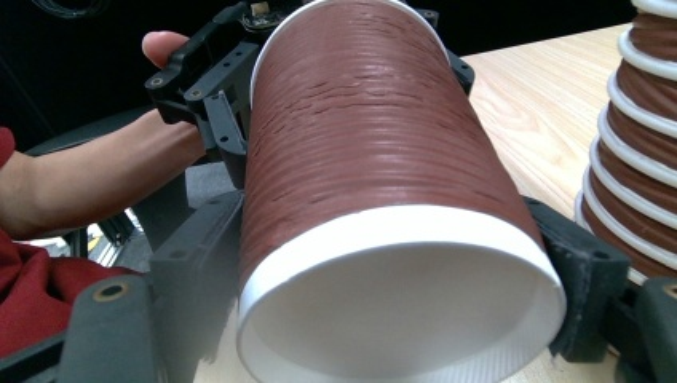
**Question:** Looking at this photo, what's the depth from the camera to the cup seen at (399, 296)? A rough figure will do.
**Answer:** 0.06 m

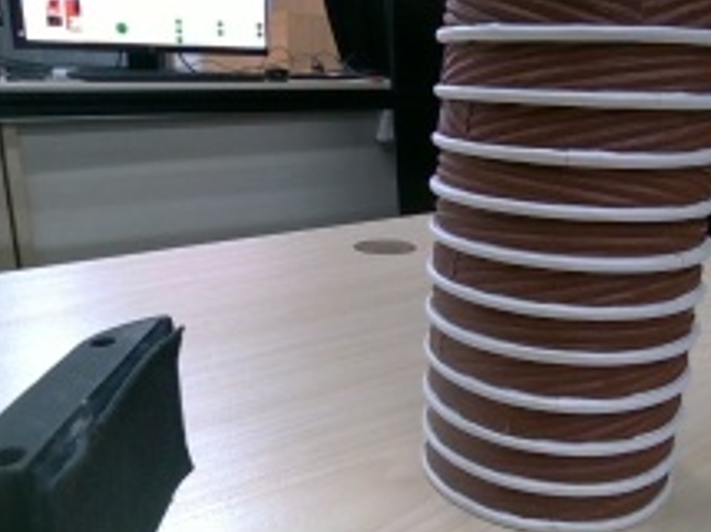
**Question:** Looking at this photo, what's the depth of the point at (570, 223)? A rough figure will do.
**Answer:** 0.19 m

